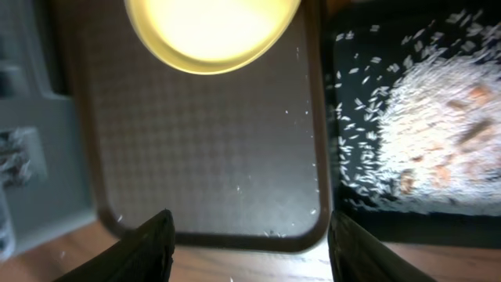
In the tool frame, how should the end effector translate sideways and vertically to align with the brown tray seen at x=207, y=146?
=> Left 4.6 cm, down 5.2 cm.
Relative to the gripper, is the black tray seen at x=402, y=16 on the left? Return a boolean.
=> False
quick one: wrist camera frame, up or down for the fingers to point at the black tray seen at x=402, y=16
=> Up.
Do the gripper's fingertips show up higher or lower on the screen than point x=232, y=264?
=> Higher.
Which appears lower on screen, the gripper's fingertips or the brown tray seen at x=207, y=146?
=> The gripper's fingertips.
